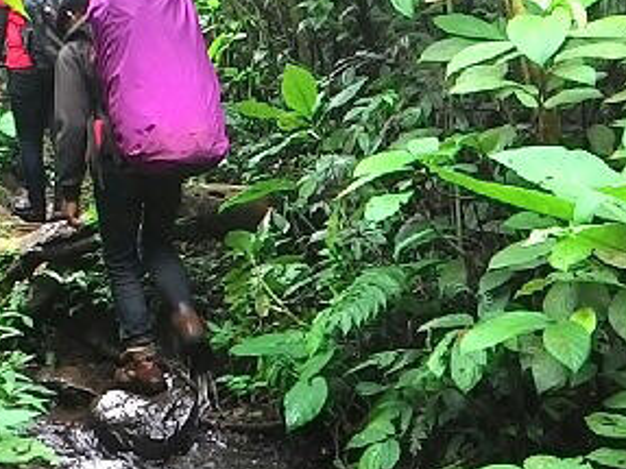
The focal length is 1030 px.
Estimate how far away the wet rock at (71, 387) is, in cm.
509.4
